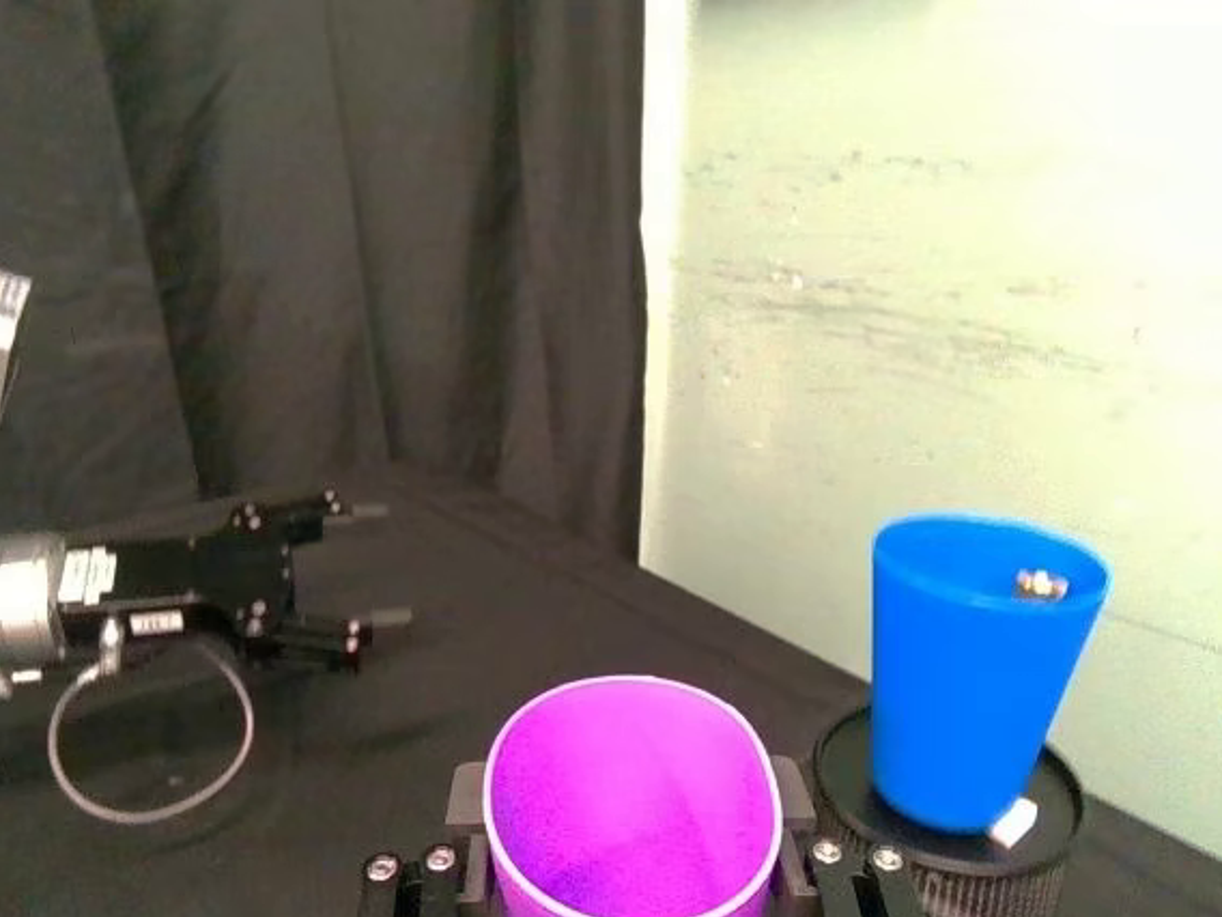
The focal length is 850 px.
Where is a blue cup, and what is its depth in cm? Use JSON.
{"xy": [977, 657], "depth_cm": 22.2}
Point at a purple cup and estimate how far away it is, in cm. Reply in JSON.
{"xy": [633, 812], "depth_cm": 16.9}
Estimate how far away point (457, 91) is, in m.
0.811
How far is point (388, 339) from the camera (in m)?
0.873
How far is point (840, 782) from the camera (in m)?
0.280
